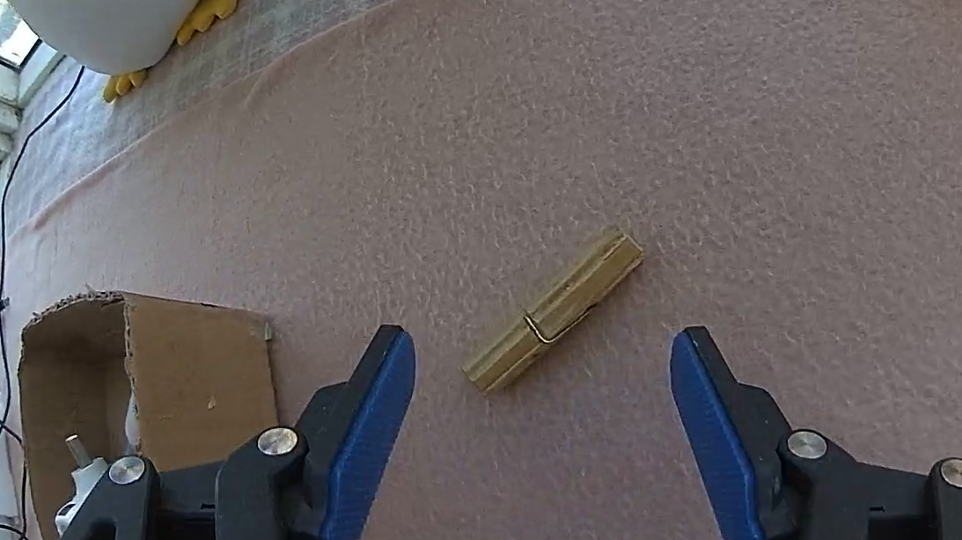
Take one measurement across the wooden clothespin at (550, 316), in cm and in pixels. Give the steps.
Real size ≈ 6.0 cm
Opposite edges: (475, 388), (633, 238)
Apparent size = √((633 − 475)² + (388 − 238)²) = 218 px
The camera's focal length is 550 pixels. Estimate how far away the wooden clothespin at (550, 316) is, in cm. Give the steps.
Distance = focal length × real size ÷ apparent size = 550 × 6.0 ÷ 218 = 15.1 cm
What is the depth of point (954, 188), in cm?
12.1
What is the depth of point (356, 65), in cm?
20.4
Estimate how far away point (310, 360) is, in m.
0.179
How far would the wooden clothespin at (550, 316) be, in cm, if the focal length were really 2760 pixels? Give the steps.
Distance = focal length × real size ÷ apparent size = 2760 × 6.0 ÷ 218 = 76.0 cm
